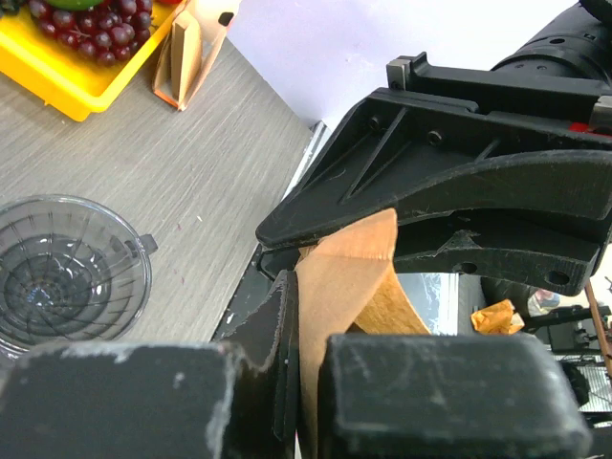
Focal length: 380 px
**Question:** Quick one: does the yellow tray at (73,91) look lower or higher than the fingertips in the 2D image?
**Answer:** higher

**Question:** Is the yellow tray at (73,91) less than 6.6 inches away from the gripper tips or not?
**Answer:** no

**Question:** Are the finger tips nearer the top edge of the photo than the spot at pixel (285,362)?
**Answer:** yes

